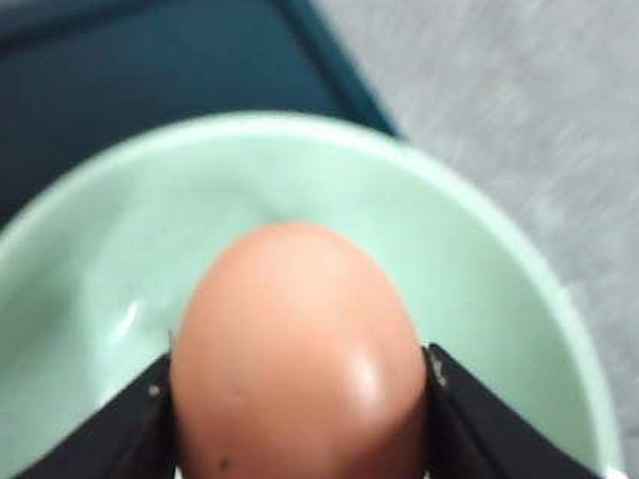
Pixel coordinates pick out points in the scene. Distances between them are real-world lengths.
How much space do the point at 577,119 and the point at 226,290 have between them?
0.20 meters

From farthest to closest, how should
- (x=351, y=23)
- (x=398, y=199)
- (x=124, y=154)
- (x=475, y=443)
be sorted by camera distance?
(x=351, y=23) > (x=398, y=199) > (x=124, y=154) > (x=475, y=443)

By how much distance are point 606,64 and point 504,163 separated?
0.07m

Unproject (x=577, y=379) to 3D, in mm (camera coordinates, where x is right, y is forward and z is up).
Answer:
(54, 149, -29)

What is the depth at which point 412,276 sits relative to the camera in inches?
6.89

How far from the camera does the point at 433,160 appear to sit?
0.778 ft

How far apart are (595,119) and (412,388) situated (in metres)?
0.19

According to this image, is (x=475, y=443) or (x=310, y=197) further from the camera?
(x=310, y=197)

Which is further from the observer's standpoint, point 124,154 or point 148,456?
point 124,154

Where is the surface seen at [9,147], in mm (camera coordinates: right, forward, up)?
(-88, 195, 26)

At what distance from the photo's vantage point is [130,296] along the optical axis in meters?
0.17

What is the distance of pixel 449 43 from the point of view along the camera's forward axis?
25.5 cm

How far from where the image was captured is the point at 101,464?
3.46 inches

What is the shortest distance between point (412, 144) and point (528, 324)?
9.6 cm

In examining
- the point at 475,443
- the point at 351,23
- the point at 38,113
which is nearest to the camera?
the point at 475,443

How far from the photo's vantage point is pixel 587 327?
236 mm

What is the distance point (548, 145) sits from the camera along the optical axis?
254 mm

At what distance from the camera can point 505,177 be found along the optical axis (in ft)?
0.80

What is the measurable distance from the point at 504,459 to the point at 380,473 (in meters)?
0.02

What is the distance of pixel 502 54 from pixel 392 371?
0.19 meters

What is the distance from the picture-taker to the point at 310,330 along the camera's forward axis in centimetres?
10.2

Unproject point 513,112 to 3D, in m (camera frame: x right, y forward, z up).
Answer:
(0.071, 0.254, 0.047)
